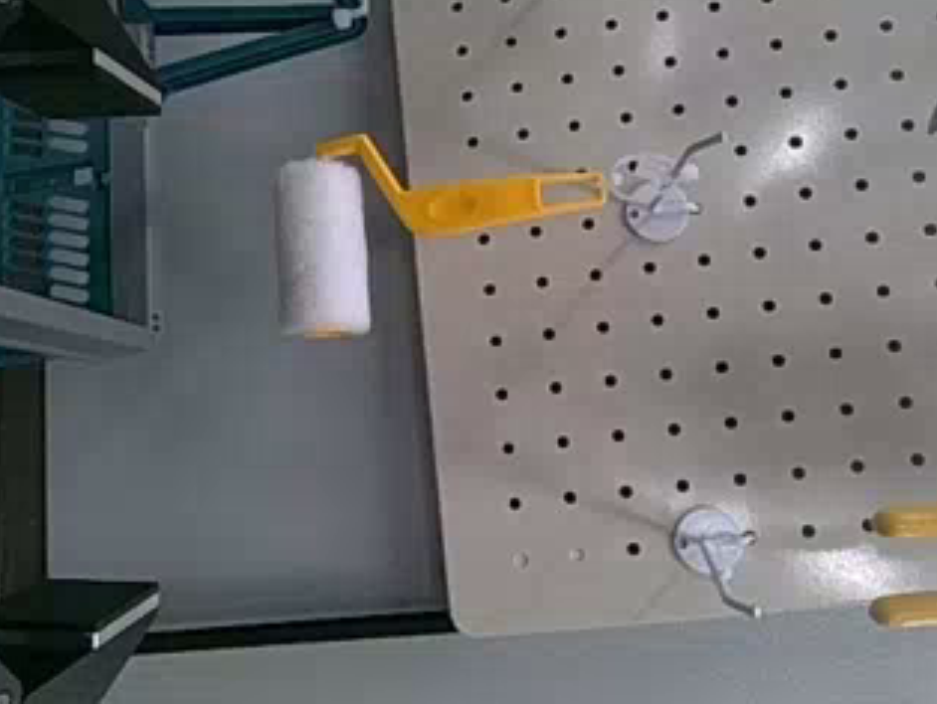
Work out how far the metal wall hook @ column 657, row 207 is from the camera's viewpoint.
34.7 cm
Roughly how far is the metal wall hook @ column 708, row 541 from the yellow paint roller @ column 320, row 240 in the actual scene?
23.9 cm
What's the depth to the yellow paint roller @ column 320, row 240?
28.6 cm
